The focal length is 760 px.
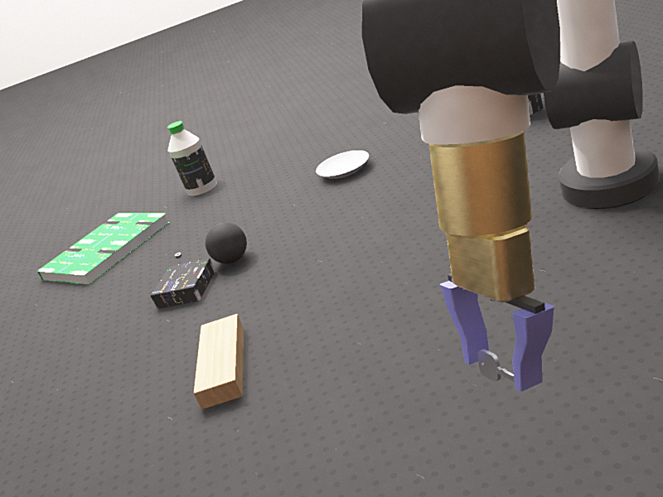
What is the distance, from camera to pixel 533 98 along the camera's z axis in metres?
1.372

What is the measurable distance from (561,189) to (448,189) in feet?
1.926

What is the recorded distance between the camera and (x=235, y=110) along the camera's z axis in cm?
205.7

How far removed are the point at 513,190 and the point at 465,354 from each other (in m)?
0.158

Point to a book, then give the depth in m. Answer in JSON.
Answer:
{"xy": [103, 248], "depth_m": 1.411}

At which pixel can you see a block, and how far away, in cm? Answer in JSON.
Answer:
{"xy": [220, 362], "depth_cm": 93.6}

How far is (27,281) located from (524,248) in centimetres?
115.7

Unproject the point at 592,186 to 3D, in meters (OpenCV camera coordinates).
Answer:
(0.346, -0.082, 1.008)

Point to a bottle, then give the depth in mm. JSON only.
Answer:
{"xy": [190, 161], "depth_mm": 1534}

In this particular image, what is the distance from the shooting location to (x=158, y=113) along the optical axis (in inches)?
91.21

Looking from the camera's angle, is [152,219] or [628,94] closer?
[628,94]

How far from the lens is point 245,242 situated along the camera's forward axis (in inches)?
48.00

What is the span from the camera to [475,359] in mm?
618

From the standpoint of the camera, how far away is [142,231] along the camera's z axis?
1.429 metres

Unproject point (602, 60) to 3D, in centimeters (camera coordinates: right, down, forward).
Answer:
(33.8, -23.5, 94.9)

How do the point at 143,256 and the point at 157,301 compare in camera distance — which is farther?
the point at 143,256

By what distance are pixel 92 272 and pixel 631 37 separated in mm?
1169

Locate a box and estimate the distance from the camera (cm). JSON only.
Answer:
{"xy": [183, 283], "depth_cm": 116.3}

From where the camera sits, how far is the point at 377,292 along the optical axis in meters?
1.013

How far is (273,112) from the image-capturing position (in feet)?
6.320

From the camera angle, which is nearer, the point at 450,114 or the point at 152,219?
the point at 450,114
